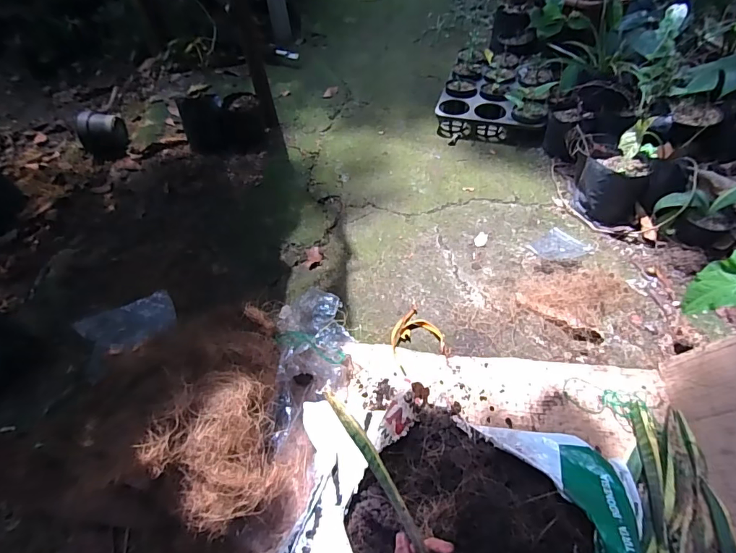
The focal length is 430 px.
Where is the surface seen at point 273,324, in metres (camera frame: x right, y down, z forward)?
(-0.177, 0.090, 0.811)

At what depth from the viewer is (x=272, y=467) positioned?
22.75 inches

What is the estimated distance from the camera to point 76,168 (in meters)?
1.252

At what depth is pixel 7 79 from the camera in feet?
5.855

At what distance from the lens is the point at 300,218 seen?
107.4 centimetres

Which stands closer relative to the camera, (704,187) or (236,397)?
(236,397)

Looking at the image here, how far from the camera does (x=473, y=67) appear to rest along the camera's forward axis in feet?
4.604

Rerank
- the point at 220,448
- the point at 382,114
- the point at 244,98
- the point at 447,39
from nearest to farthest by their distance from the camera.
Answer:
the point at 220,448
the point at 244,98
the point at 382,114
the point at 447,39

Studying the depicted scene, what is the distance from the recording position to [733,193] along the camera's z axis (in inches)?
35.00

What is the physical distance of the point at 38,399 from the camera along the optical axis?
769 millimetres

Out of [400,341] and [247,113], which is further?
[247,113]

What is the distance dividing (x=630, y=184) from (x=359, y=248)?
2.022 feet

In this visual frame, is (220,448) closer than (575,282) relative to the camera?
Yes

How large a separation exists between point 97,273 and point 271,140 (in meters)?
0.618

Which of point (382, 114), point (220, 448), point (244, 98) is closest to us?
point (220, 448)

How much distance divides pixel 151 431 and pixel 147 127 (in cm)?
116.7

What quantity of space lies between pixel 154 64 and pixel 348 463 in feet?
5.693

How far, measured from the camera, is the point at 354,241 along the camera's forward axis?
1020mm

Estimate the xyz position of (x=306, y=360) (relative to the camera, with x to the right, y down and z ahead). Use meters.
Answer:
(-0.111, 0.150, 0.775)

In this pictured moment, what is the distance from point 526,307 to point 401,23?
158.5 centimetres

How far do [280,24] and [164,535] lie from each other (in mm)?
1791

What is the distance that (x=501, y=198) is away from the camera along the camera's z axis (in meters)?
1.090

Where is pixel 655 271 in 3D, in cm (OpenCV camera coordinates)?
(60.1, -1.1, 90.3)
